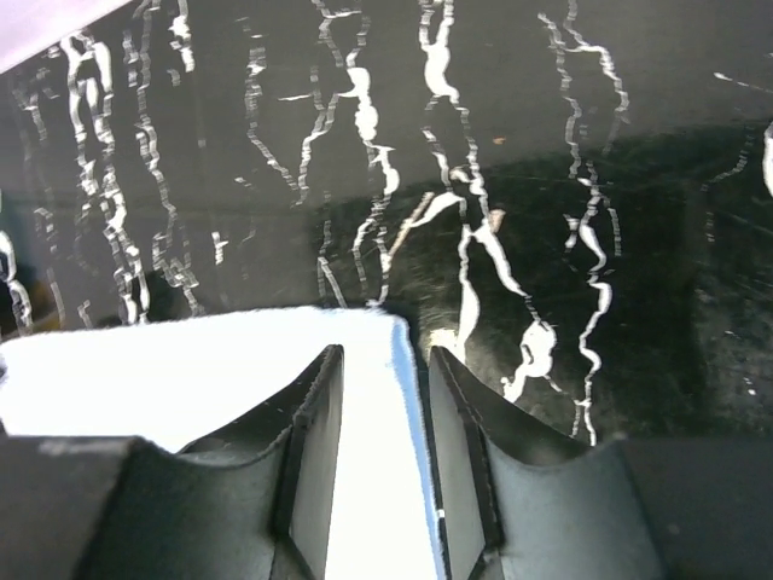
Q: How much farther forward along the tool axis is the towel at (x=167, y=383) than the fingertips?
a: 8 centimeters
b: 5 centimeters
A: b
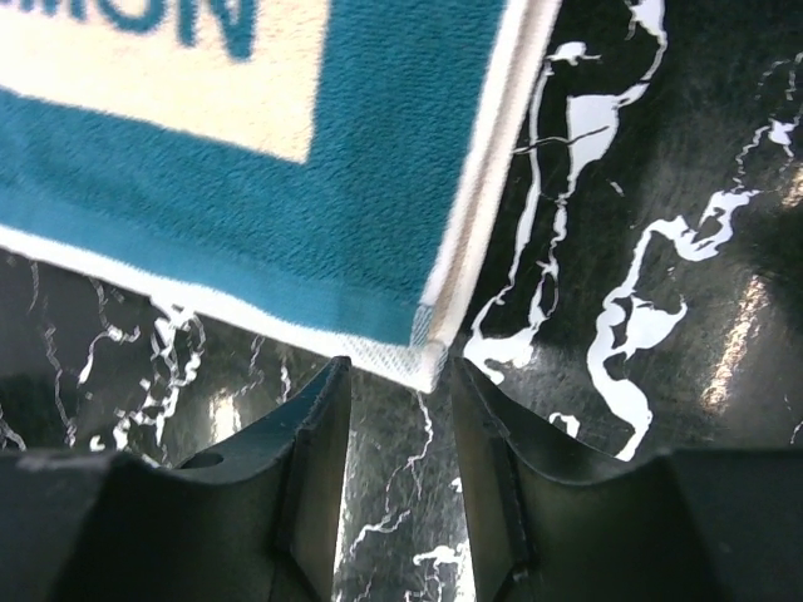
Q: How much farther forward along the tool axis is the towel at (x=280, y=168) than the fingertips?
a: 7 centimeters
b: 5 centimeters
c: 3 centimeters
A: b
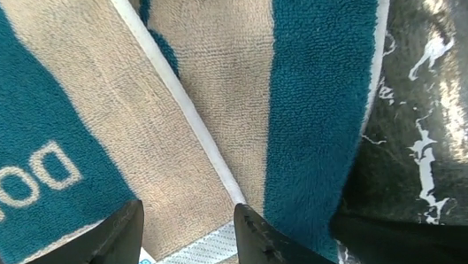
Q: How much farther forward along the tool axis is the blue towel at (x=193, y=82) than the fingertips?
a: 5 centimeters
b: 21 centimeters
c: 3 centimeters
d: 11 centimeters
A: a
